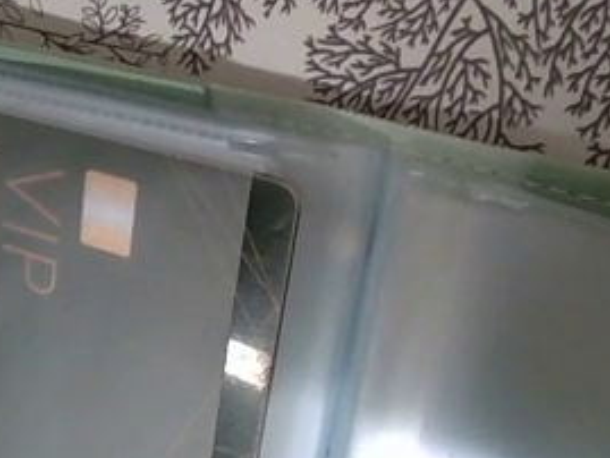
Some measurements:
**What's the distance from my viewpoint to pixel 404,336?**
11.4 cm

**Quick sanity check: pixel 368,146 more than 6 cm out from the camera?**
yes

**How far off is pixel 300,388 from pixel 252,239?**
2.2 cm

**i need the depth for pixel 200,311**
12.0 cm

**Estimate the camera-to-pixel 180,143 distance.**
11.7 cm

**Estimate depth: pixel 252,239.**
11.5 cm

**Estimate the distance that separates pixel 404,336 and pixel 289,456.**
2.4 cm

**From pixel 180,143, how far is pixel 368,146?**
2.5 cm

